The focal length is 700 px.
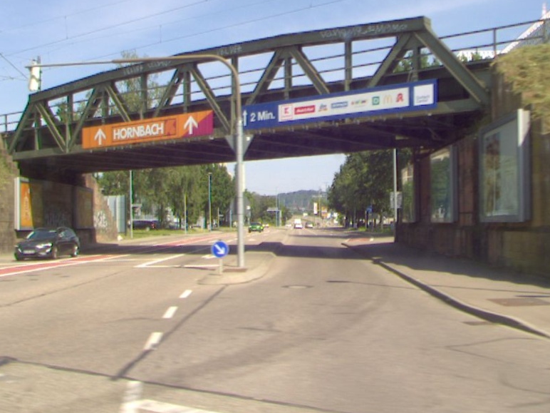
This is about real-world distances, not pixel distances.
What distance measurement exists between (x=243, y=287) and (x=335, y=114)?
469 inches

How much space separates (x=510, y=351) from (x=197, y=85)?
981 inches

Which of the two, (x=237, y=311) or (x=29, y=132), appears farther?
(x=29, y=132)

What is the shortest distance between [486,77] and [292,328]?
16.5 meters

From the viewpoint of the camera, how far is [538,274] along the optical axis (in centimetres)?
1729

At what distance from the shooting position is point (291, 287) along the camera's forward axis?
16.9 meters

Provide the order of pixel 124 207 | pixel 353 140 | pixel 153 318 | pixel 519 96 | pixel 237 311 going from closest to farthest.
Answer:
pixel 153 318 → pixel 237 311 → pixel 519 96 → pixel 353 140 → pixel 124 207

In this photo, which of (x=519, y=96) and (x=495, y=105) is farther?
(x=495, y=105)

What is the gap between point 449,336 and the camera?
962 centimetres

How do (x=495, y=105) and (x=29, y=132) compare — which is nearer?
(x=495, y=105)

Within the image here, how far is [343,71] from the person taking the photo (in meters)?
27.4

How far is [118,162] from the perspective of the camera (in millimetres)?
43982

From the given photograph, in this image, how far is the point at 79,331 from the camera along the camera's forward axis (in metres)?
9.97

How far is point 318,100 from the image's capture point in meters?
27.5

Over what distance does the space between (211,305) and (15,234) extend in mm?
28666

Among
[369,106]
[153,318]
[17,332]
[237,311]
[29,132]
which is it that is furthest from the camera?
[29,132]

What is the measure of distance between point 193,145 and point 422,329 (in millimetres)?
27888

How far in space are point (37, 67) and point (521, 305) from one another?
53.8 feet

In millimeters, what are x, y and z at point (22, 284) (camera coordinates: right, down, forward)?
(-6537, 1930, 18138)

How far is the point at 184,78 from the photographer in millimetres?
32592

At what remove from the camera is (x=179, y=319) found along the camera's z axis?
1108cm

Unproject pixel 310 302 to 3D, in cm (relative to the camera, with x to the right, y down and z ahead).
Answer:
(70, 179, 1343)

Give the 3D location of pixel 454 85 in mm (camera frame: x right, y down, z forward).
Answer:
(6549, -4226, 25562)
